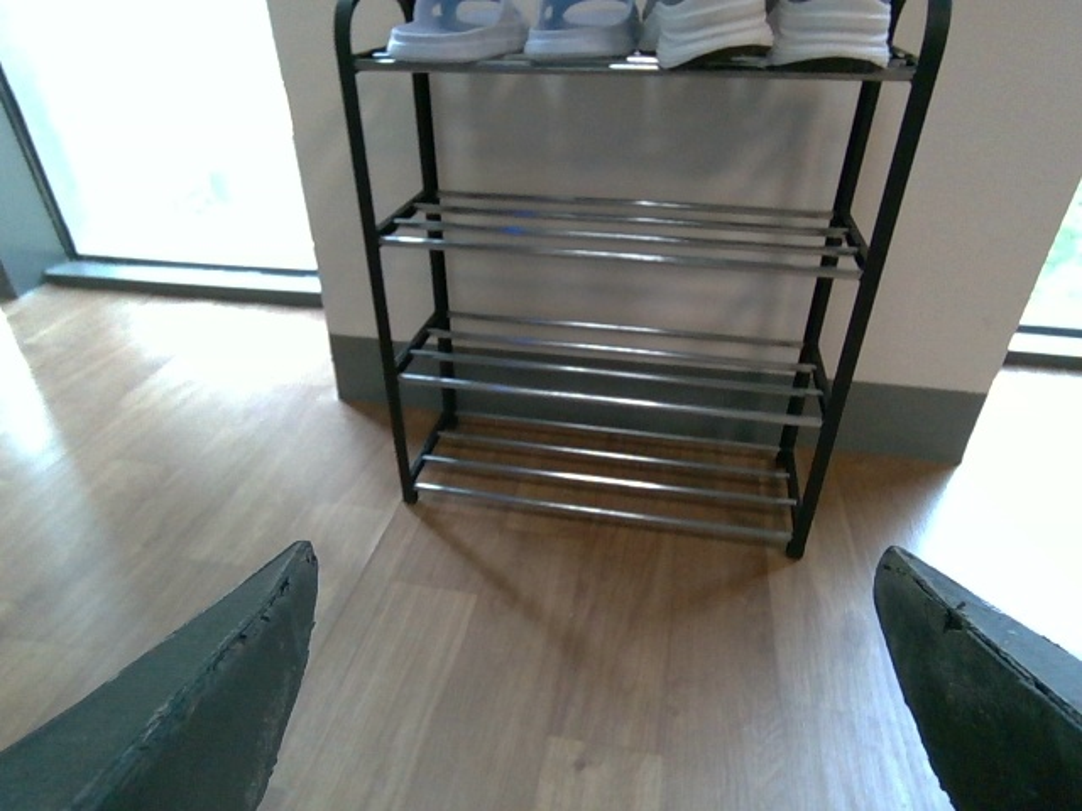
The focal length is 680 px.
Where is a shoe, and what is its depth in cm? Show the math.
Pixel: (814, 29)
Edge pixels: (775, 33), (888, 33)
Size in the image = 888 - 775 = 113 px
Physical size ≈ 8.1 cm
Depth = focal length * physical size / size in the image = 680 * 8.1 / 113 = 48.7 cm
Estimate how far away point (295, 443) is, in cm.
103.1
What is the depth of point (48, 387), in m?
1.181
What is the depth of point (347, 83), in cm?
63.2
